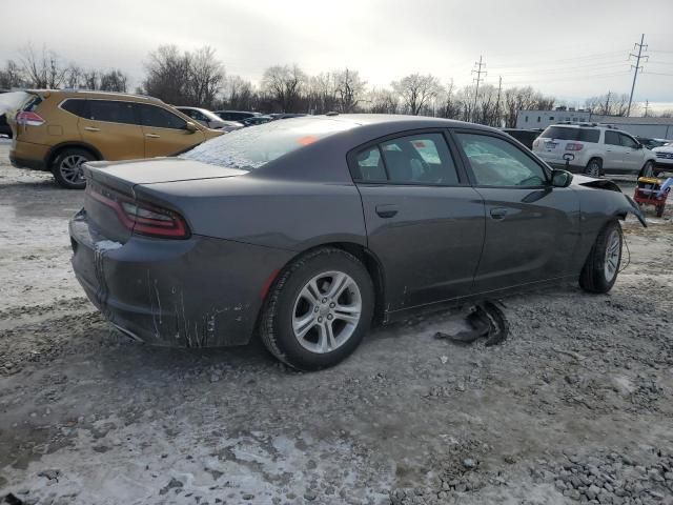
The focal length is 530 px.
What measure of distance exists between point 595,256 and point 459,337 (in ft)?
6.33

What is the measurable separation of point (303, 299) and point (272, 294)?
0.73 ft

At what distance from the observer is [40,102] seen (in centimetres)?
898

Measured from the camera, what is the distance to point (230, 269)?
2725 millimetres

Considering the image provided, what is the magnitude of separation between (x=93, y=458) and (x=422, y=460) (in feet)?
4.85

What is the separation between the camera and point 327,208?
3.00 m

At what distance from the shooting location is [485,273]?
3.88 m

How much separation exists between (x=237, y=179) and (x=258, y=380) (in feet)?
3.79

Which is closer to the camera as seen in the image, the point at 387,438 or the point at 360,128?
the point at 387,438

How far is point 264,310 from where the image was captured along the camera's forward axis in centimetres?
294

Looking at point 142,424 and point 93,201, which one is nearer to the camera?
point 142,424

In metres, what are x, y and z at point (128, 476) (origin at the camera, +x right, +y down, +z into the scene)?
(-0.88, 0.95, 2.24)

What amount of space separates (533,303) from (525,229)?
85 cm

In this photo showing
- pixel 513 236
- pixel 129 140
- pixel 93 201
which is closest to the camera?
pixel 93 201

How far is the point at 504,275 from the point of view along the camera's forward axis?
4.04m

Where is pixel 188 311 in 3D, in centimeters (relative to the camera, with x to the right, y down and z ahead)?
(-75, 30, 270)

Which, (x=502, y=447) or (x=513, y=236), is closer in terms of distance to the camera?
(x=502, y=447)

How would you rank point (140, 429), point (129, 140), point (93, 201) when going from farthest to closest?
point (129, 140), point (93, 201), point (140, 429)

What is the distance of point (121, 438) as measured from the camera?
2494mm

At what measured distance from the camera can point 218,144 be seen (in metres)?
3.83

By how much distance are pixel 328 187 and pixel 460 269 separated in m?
1.22

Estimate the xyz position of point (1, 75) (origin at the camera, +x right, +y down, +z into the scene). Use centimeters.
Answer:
(-4658, -2464, 7362)

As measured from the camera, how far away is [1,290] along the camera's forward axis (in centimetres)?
427
